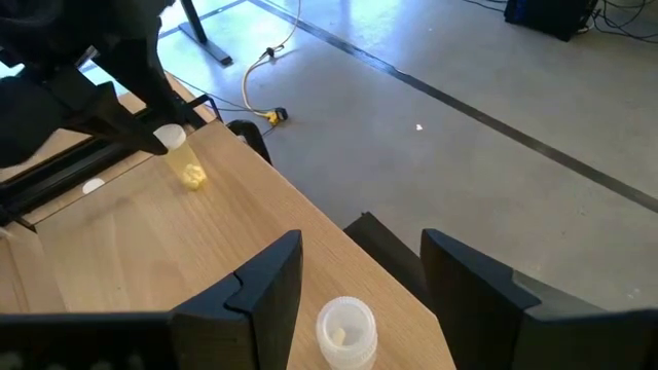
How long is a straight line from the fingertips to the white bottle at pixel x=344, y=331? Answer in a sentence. Measured at the fingertips, my distance to the white bottle at pixel x=344, y=331 is 9.0 cm.
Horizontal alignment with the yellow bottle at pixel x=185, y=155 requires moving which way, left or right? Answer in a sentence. From the hand's current position, the yellow bottle at pixel x=185, y=155 is to the left.
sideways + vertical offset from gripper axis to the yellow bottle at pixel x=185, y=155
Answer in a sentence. Aligning the claw with the yellow bottle at pixel x=185, y=155 in gripper coordinates takes 14.2 cm to the left and 2.2 cm down.
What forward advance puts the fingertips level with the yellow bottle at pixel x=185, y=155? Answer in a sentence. In the pointing direction, the distance still to close between the jaws and the yellow bottle at pixel x=185, y=155 is 18.3 cm.
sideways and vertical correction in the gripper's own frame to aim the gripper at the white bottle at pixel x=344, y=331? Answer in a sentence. In the end effector's frame, pointing the fingers straight at the white bottle at pixel x=344, y=331 calls for a shift of 0.6 cm to the left and 7.9 cm down.
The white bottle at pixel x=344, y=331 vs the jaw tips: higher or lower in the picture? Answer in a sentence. The white bottle at pixel x=344, y=331 is lower in the picture.
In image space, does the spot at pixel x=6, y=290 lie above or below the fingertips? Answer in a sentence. In the image, the spot at pixel x=6, y=290 is below the fingertips.
